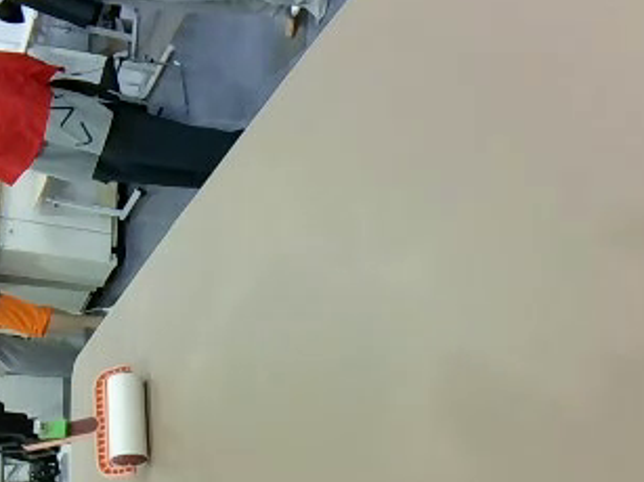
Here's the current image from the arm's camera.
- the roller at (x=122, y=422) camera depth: 0.823 m
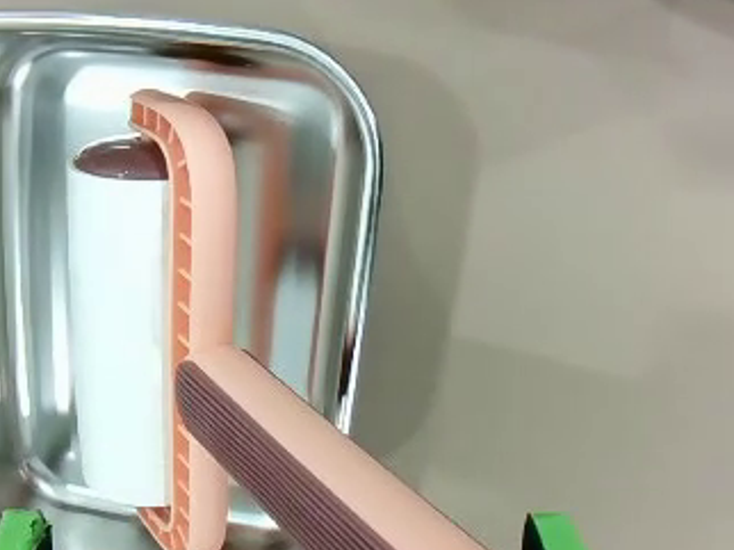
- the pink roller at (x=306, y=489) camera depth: 0.151 m
